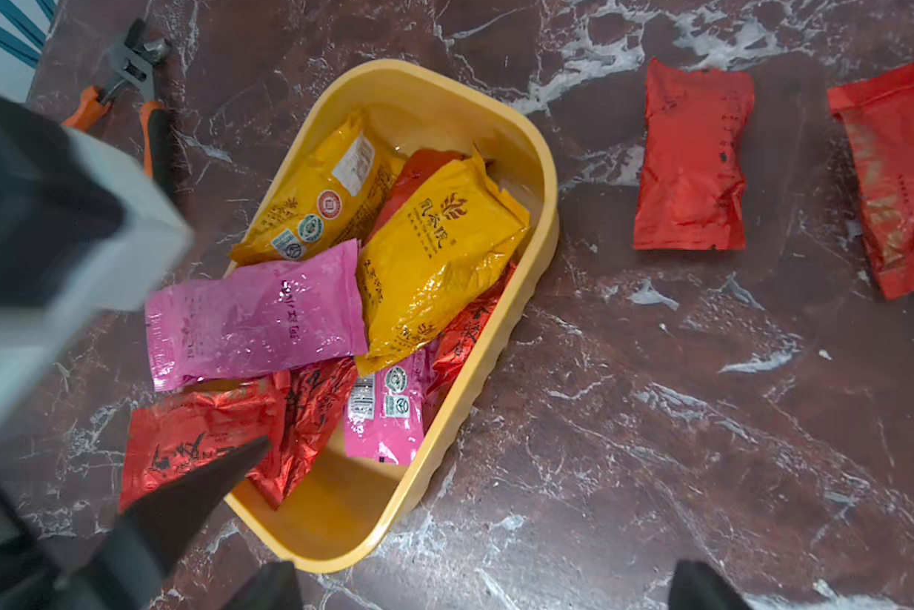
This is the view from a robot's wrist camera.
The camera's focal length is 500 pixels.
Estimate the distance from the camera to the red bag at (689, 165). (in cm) About 25.0 centimeters.
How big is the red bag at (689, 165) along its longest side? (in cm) It measures roughly 9.2 centimeters.
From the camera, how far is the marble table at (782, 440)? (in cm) Estimated at 24.5 centimeters.
